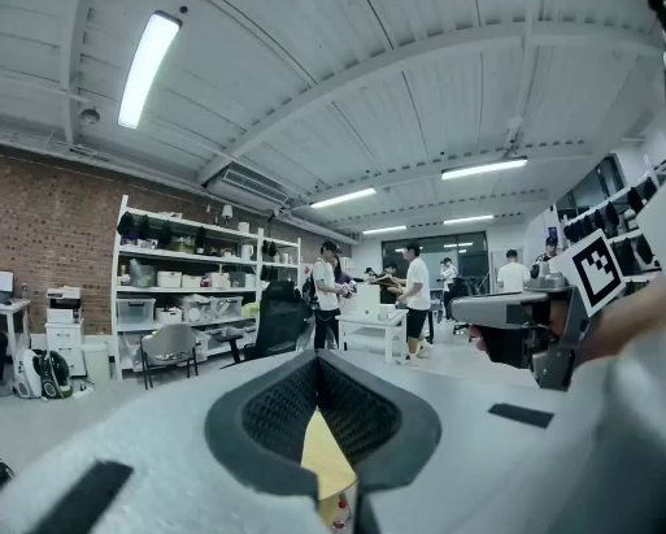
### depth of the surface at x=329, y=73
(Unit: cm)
128 centimetres.

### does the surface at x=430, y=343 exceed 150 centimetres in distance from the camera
Yes.

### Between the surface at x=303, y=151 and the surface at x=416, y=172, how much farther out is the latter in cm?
38 centimetres.

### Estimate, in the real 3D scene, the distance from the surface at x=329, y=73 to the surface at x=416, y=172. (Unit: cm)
211 centimetres.

